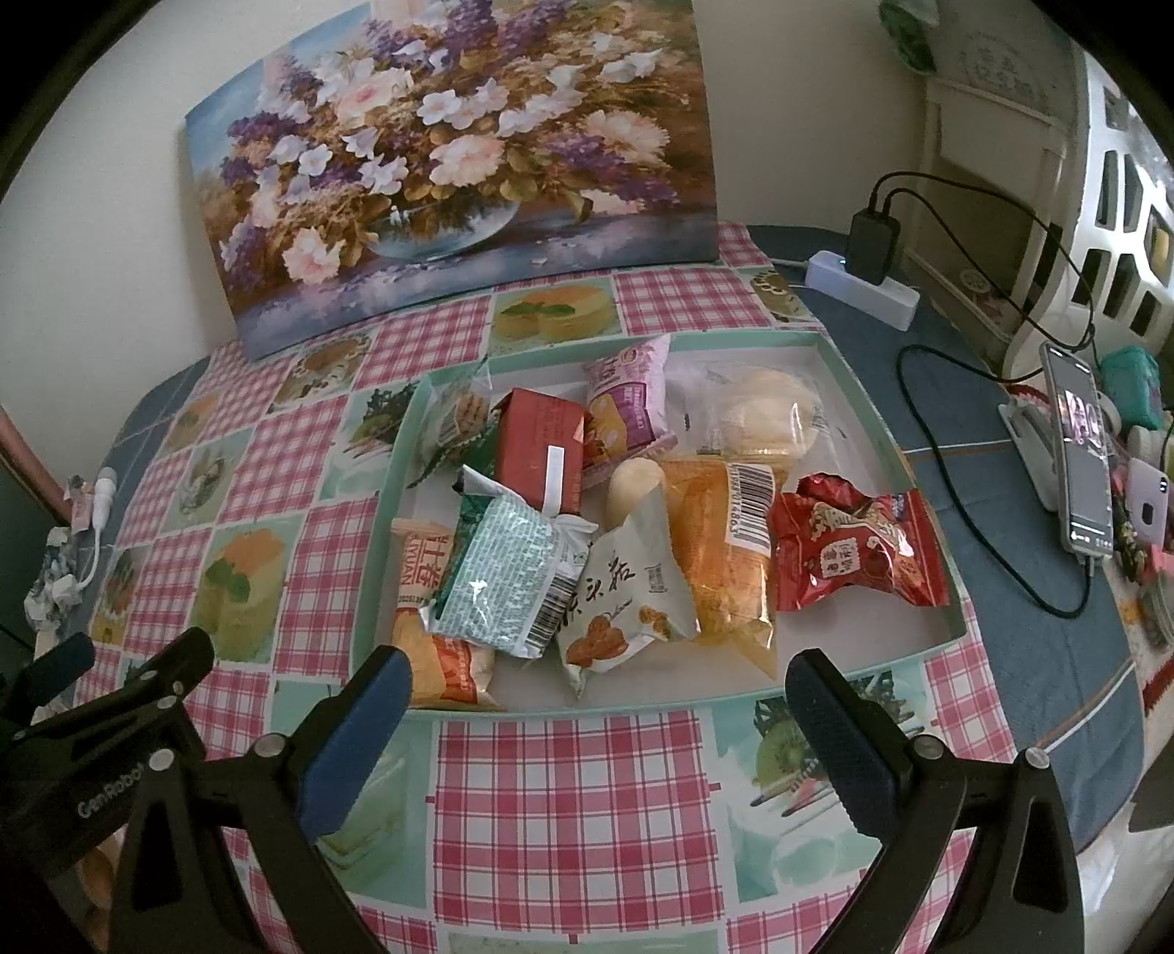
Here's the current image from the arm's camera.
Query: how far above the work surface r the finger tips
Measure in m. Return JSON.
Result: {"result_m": 0.079}
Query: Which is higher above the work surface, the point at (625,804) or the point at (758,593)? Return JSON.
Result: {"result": "point at (758,593)"}
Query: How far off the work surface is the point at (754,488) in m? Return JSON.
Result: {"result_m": 0.049}
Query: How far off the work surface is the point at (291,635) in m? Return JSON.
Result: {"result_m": 0.000}
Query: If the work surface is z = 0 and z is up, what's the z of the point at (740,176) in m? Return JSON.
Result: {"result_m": 0.068}
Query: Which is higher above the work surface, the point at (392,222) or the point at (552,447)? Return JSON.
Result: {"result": "point at (392,222)"}
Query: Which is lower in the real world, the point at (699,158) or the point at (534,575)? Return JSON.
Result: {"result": "point at (534,575)"}
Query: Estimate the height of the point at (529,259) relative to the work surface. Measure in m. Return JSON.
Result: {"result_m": 0.023}
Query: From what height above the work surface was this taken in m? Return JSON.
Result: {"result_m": 0.206}
